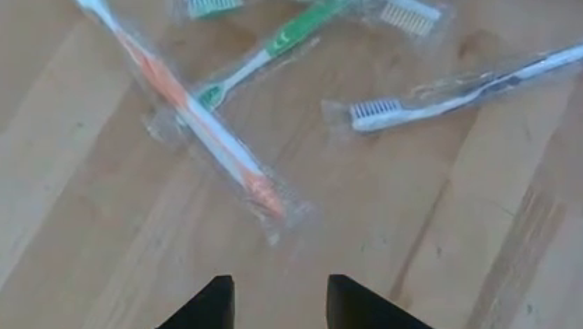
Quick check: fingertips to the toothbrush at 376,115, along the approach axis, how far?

Roughly 168 millimeters ahead of the tips.

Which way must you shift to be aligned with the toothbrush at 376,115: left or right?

It's right for the toothbrush at 376,115.

